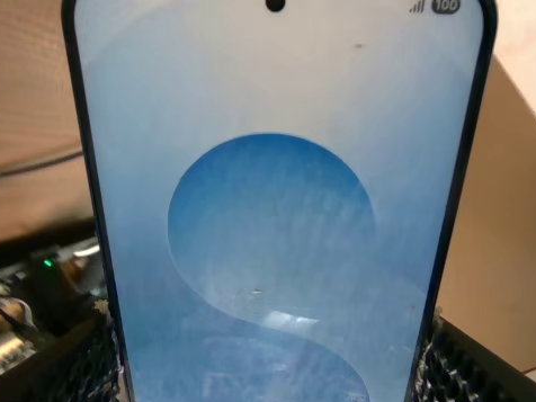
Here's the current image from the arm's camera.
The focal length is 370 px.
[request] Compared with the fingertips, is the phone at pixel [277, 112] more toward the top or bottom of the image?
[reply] top
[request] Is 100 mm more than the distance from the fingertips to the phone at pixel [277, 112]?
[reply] yes
